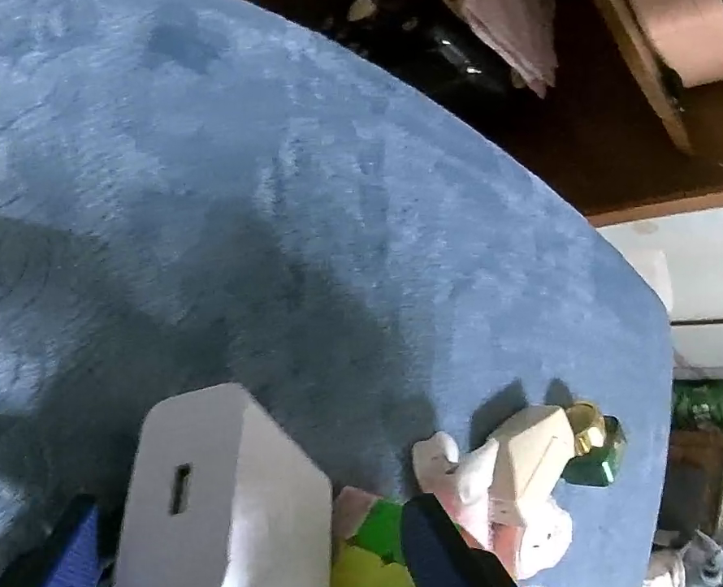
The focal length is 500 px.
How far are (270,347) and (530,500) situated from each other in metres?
0.146

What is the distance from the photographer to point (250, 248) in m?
0.156

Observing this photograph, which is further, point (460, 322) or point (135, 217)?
point (460, 322)

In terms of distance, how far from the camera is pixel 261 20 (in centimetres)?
17.3

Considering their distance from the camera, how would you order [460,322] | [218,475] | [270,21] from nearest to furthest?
1. [218,475]
2. [270,21]
3. [460,322]

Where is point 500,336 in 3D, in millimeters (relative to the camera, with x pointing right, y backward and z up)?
(69, -240, -19)

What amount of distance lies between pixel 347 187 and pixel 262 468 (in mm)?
114

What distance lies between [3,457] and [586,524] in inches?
13.84

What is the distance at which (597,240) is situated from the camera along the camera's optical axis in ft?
1.123

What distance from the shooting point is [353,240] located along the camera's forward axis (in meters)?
0.184

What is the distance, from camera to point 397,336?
0.634 feet

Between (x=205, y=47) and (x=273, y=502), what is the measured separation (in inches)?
5.82

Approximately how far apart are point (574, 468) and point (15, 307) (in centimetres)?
28.4

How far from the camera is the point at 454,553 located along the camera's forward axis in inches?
3.49

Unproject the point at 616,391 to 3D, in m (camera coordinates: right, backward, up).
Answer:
(0.199, -0.345, -0.065)

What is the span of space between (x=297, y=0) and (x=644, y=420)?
1.095 metres

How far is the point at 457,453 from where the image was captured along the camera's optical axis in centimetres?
20.3

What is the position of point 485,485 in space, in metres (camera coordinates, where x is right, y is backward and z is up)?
(0.052, -0.184, -0.073)

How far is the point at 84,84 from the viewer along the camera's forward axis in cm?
12.6

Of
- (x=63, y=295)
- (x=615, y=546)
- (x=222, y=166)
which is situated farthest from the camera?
(x=615, y=546)

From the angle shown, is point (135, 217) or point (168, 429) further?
point (135, 217)

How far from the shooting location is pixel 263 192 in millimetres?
162

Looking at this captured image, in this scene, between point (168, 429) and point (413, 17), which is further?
point (413, 17)
